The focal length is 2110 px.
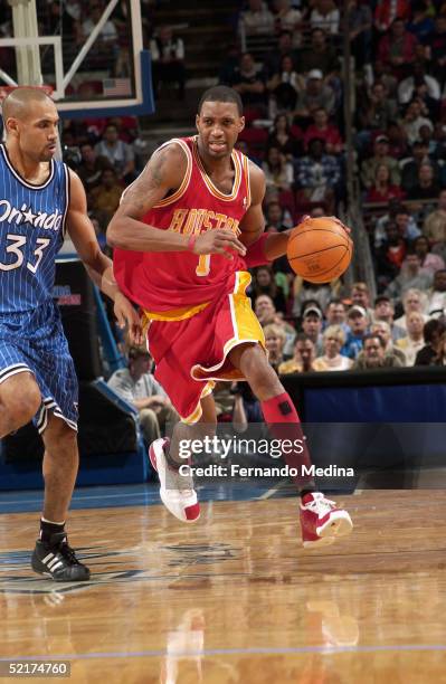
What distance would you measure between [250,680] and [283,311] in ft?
58.7

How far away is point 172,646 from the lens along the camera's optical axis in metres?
6.62

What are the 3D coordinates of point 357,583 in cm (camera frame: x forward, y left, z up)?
(837, -53, -96)

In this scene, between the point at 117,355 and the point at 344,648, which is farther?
the point at 117,355

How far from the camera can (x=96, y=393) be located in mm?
16263

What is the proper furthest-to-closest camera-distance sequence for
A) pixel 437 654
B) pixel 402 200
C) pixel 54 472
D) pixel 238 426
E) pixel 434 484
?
1. pixel 402 200
2. pixel 238 426
3. pixel 434 484
4. pixel 54 472
5. pixel 437 654

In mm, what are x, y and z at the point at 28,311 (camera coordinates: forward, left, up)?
(8999, 831, 131)

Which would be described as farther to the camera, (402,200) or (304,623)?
(402,200)

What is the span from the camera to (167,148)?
9979 mm

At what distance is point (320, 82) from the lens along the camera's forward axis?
96.3 ft

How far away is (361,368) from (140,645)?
11604 millimetres

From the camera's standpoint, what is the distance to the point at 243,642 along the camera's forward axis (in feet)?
21.9

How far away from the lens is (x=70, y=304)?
1629 centimetres

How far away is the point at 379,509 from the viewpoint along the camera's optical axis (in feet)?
41.0

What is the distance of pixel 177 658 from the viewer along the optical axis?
633 centimetres

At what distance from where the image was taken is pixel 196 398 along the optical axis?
10.4 meters

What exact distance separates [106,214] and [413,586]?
17891 millimetres

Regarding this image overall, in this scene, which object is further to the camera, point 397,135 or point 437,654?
point 397,135

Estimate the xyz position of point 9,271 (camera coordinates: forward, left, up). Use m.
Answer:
(8.95, 0.91, 0.30)

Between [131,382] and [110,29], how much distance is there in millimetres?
3107

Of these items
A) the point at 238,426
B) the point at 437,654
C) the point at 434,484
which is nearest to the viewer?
the point at 437,654

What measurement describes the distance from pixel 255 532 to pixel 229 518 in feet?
3.96

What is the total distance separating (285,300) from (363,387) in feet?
25.7
